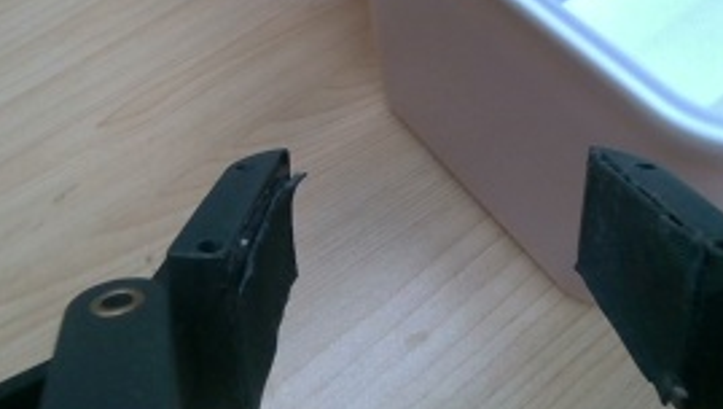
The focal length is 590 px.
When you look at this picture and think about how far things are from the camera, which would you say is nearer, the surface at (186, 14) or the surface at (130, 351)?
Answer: Going with the surface at (130, 351).
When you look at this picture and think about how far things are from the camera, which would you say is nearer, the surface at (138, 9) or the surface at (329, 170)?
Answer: Going with the surface at (329, 170).
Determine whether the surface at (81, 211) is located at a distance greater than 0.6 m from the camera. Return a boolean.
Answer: False
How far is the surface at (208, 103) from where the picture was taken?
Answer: 0.293 m or so.
